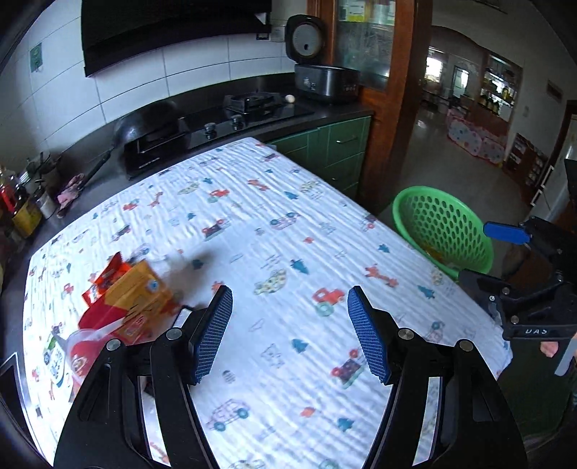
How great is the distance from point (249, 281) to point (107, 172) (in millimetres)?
680

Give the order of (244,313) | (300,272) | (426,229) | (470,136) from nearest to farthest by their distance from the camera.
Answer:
1. (244,313)
2. (300,272)
3. (426,229)
4. (470,136)

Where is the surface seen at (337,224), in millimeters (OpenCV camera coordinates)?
(78, -14, 365)

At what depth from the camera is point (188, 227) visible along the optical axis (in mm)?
358

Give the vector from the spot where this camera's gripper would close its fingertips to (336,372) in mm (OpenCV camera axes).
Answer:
(51, 120, 77)

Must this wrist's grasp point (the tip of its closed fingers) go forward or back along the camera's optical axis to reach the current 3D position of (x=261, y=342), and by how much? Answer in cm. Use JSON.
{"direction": "forward", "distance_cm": 10.4}

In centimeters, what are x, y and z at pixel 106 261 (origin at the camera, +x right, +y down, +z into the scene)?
(-33.5, 5.3, 30.0)

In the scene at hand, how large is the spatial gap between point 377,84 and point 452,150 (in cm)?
268.0

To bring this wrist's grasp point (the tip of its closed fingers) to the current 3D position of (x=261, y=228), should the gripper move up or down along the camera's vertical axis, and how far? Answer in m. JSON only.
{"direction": "up", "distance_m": 0.041}

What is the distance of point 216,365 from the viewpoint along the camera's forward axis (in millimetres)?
211

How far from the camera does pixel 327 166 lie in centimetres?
99.7

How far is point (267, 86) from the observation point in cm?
105.7

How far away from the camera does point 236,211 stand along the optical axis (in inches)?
15.08

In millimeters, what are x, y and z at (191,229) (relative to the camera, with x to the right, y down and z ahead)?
(-168, -5, 354)

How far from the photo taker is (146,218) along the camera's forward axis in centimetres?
37.3

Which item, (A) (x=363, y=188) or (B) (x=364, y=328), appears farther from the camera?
(A) (x=363, y=188)

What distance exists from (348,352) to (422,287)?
0.15 metres

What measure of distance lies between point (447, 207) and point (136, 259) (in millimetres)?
700

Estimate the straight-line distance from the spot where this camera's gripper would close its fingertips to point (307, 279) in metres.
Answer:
0.17

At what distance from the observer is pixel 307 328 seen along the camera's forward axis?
0.809 ft

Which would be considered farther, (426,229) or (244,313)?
(426,229)

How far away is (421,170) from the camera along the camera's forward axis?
205.0 centimetres

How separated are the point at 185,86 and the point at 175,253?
93.0 cm

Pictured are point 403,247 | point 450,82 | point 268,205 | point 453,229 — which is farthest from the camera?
point 450,82

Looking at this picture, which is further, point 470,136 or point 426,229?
point 470,136

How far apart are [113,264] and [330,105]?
104.6cm

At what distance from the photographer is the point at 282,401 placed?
0.612 ft
